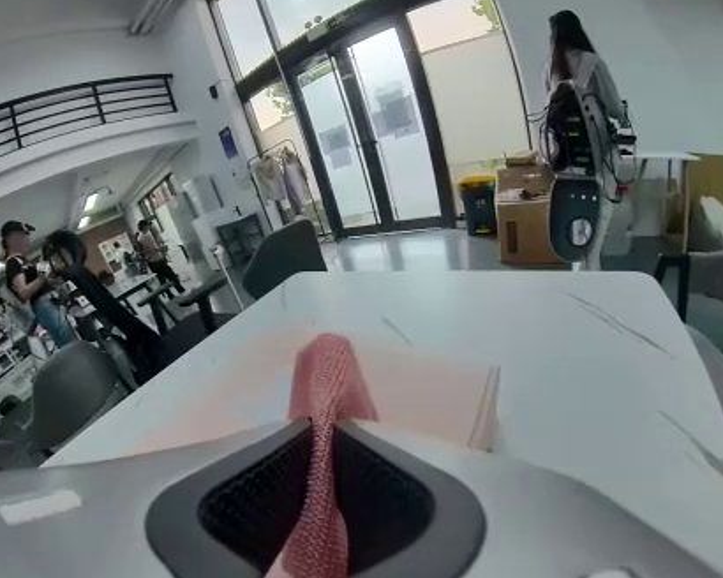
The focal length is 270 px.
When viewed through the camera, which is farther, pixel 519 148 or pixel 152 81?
pixel 152 81

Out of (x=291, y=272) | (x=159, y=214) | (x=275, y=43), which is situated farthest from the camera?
(x=159, y=214)

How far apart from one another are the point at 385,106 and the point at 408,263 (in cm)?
174.5

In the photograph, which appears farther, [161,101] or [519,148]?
[161,101]

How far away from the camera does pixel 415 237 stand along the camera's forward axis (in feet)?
9.92

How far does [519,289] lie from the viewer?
0.35 metres

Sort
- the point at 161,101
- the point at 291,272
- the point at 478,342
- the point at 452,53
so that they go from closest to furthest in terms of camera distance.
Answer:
1. the point at 478,342
2. the point at 291,272
3. the point at 452,53
4. the point at 161,101

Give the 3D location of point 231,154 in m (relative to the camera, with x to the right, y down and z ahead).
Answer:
(-1.878, -2.025, 3.445)

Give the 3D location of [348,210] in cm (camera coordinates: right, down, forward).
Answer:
(-16.4, -103.6, 345.6)

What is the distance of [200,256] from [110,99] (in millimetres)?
3002

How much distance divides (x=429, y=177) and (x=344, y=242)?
1379 millimetres

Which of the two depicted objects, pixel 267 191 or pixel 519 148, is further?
pixel 267 191

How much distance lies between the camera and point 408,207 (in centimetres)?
308.9

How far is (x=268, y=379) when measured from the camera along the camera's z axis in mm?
312

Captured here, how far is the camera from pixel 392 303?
40.5 cm

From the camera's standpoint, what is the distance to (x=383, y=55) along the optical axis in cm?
230.8

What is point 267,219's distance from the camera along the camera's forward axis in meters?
3.77

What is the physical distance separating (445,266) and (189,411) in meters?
2.15

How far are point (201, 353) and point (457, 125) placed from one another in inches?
116.12

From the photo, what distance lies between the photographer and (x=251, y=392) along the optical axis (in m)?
0.30

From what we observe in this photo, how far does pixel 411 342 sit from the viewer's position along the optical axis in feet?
1.03

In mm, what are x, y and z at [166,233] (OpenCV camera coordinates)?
(-4128, -1215, 4785)

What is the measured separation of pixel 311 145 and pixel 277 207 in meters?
1.14
